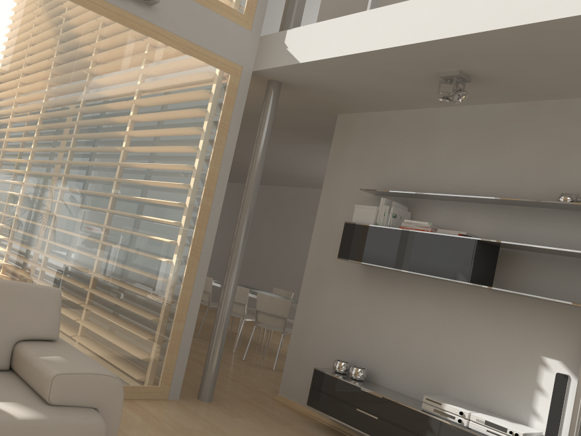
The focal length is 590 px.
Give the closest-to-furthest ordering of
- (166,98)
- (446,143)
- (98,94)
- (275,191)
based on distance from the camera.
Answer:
(98,94)
(166,98)
(446,143)
(275,191)

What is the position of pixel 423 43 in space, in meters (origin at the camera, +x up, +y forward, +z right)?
(1.05, 3.55, 0.80)

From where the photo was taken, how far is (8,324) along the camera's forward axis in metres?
2.85

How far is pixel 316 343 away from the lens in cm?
515

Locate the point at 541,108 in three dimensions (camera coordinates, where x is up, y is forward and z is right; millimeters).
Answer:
(754, 4090, 1729)

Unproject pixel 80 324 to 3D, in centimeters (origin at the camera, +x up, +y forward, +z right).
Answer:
(-73, 401, -145)

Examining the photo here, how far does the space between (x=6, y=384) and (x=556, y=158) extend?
3.51m

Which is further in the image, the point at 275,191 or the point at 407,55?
the point at 275,191

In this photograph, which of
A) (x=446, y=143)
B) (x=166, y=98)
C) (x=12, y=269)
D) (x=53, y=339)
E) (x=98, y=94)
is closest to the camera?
(x=53, y=339)

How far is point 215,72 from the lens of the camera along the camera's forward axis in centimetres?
456

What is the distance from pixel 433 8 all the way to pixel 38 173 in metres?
2.67

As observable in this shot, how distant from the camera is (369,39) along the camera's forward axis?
3.88m

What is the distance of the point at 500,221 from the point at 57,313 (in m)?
2.94

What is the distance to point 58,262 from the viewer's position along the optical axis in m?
3.87

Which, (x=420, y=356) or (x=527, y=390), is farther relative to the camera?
(x=420, y=356)

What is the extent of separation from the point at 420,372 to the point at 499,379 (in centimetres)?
61

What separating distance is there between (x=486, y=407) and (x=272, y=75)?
2.95 m

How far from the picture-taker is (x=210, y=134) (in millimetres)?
4575

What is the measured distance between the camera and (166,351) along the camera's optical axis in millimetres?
4485

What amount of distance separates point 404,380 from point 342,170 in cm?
193

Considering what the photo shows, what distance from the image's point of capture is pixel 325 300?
5.18m

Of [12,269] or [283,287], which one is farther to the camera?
[283,287]

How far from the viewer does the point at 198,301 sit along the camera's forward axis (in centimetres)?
463
